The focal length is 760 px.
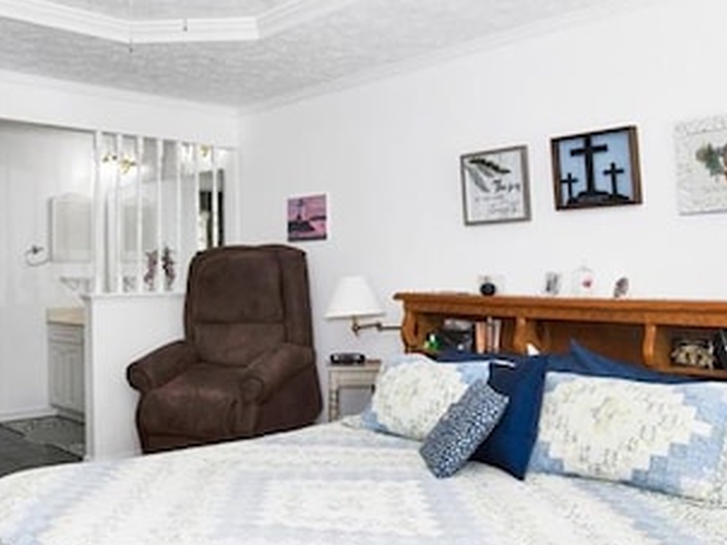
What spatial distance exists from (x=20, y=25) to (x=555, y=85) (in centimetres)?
257

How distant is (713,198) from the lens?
130 inches

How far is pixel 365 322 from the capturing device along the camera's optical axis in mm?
4588

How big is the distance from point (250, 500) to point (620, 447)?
3.84ft

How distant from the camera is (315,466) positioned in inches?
105

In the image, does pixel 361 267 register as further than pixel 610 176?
Yes

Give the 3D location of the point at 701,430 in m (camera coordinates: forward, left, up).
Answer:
(2.42, -0.99, -0.47)

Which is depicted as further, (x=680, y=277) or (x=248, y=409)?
(x=248, y=409)

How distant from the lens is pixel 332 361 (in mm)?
4402

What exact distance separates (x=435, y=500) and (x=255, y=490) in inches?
21.6

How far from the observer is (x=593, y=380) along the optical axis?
2769mm

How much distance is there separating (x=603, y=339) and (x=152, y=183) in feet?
11.2

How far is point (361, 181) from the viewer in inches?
183

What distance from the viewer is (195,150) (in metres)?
5.33

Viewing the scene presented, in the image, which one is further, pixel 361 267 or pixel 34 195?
pixel 34 195

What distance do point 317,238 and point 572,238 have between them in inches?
68.0

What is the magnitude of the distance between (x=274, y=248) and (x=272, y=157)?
72cm

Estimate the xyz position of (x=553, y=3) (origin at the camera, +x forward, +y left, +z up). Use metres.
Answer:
(3.52, -0.82, 1.19)

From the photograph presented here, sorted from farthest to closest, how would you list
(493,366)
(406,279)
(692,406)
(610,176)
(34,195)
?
(34,195)
(406,279)
(610,176)
(493,366)
(692,406)

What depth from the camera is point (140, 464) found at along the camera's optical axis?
8.41 ft

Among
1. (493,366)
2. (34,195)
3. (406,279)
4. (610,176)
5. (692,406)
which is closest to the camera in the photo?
(692,406)

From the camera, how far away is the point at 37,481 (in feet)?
7.54

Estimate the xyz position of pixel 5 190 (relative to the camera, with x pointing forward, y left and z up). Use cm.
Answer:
(616, 307, 70)
